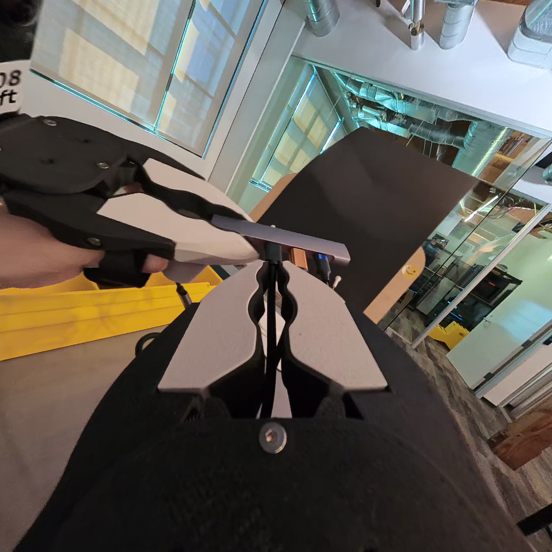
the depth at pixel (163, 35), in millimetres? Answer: 2255
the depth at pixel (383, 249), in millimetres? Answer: 419
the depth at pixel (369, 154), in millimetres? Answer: 516
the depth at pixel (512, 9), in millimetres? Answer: 1917
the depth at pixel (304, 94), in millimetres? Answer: 3977
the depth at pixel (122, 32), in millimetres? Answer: 2046
